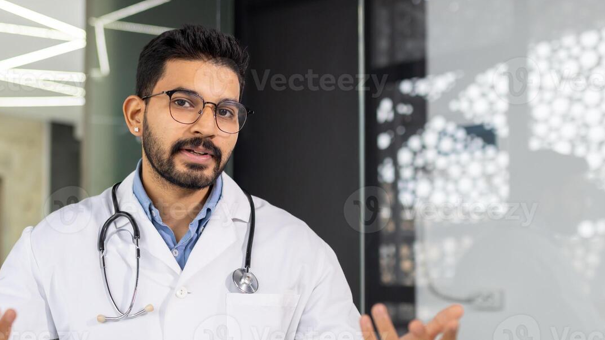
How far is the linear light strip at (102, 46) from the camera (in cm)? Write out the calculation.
Edges: (98, 24), (105, 76)
Actual size ≈ 22.4 cm
Size in pixels = √((105 - 98)² + (76 - 24)²) = 52 px
Focal length ≈ 650 px
Depth = focal length · actual size / size in pixels = 650 · 22.4 / 52 = 280.0 cm
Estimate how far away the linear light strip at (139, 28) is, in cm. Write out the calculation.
Edges: (105, 25), (173, 28)
Actual size ≈ 30.1 cm
Size in pixels = √((173 - 105)² + (28 - 25)²) = 68 px
Depth = focal length · actual size / size in pixels = 650 · 30.1 / 68 = 287.7 cm
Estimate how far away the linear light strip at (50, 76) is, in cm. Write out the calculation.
Edges: (7, 72), (85, 76)
Actual size ≈ 32.6 cm
Size in pixels = √((85 - 7)² + (76 - 72)²) = 78 px
Depth = focal length · actual size / size in pixels = 650 · 32.6 / 78 = 271.7 cm
